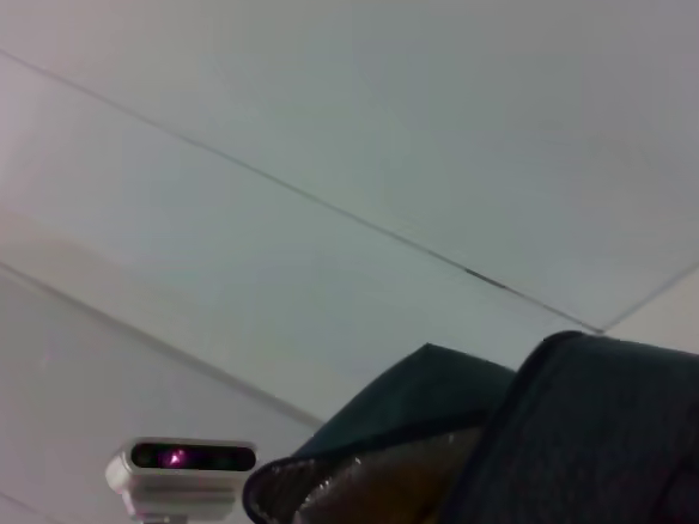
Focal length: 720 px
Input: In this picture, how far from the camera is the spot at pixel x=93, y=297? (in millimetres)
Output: 1264 mm from the camera.
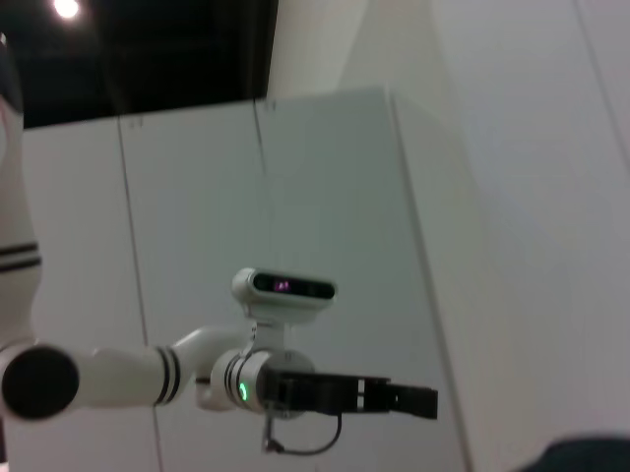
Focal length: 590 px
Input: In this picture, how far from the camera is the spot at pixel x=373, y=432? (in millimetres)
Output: 1447 mm from the camera.
